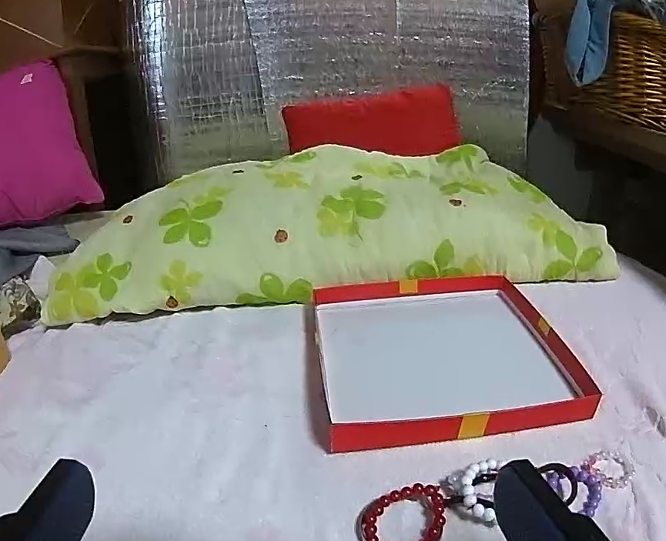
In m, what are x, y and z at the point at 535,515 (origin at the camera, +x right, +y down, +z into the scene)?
(0.046, 0.052, 0.086)

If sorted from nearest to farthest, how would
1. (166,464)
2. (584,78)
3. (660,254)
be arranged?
(166,464)
(584,78)
(660,254)

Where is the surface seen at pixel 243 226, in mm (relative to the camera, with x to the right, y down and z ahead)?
(-124, -62, 651)

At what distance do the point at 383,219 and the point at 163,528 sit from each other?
0.486 metres

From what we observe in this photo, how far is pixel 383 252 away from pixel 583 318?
29.5 cm

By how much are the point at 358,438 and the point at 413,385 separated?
103mm

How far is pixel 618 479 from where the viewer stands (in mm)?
328

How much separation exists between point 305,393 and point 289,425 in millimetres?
51

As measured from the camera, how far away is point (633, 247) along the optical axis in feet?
3.729

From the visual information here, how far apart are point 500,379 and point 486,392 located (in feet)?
0.091

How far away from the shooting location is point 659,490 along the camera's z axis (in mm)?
310

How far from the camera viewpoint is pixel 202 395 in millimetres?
465

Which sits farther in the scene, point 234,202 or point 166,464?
point 234,202

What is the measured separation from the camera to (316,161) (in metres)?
0.827

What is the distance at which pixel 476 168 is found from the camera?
0.919m

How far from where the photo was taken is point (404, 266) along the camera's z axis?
2.116 ft

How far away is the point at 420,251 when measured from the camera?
0.647 meters

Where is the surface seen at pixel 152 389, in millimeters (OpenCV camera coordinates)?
(-196, 127, 473)

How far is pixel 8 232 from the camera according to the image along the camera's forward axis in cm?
74.5

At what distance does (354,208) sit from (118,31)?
2.940 feet

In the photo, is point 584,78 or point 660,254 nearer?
point 584,78

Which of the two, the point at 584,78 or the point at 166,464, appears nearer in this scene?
the point at 166,464

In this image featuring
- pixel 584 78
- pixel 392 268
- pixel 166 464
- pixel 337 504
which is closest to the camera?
pixel 337 504
